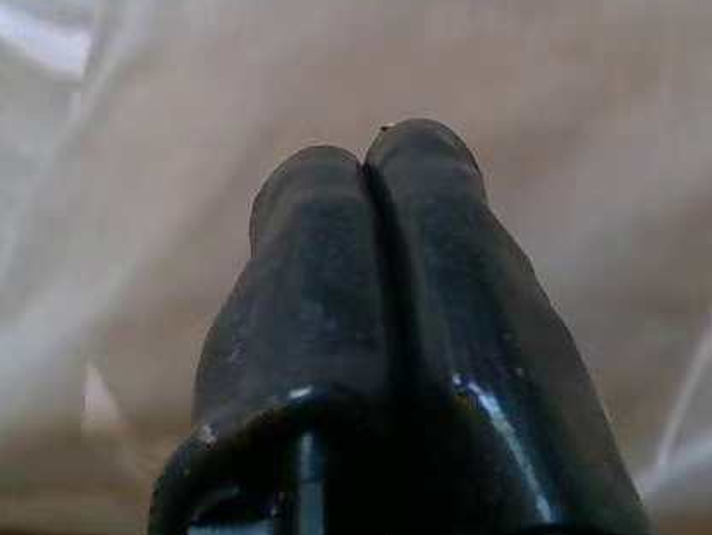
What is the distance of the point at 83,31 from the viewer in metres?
0.234

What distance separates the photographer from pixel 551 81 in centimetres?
14.2

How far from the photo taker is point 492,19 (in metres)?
0.143

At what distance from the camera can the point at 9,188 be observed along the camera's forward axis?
0.231 meters

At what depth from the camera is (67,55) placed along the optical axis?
23.3 centimetres

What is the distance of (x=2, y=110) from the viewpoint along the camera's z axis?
0.761 ft

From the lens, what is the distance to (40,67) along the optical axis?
23.3cm
